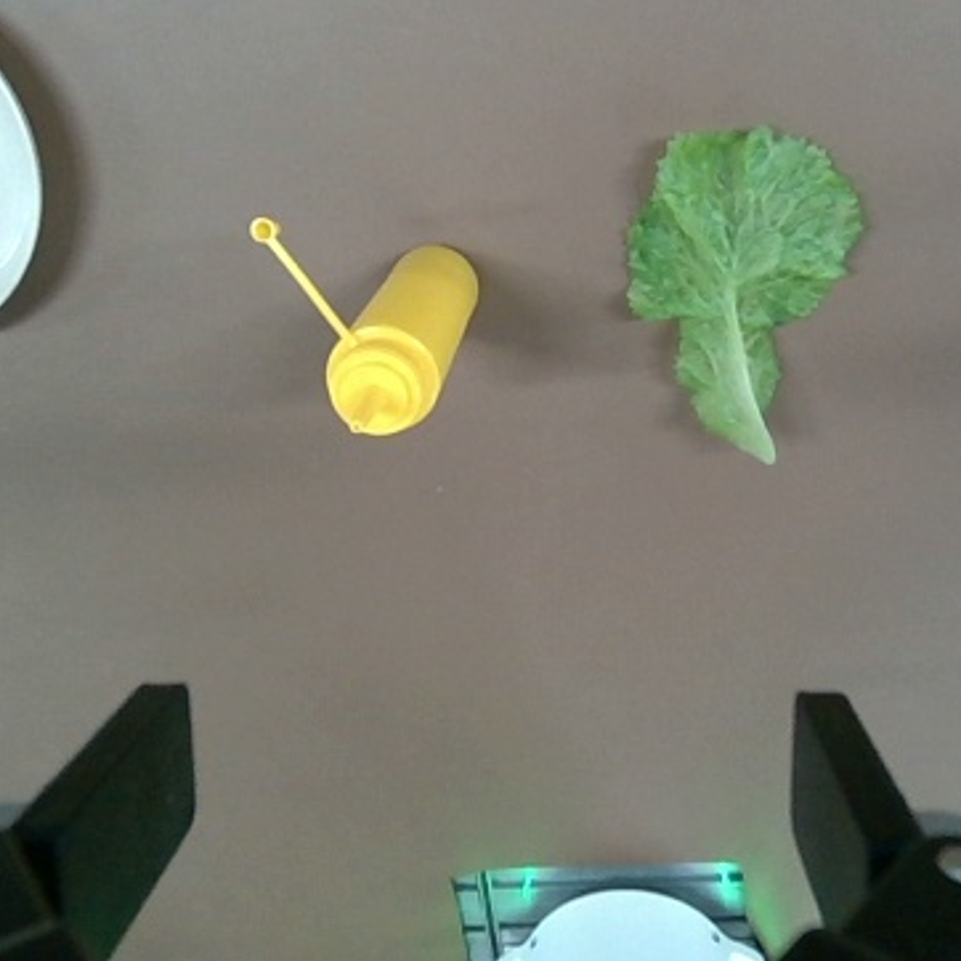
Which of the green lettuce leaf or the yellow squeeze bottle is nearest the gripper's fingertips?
the yellow squeeze bottle
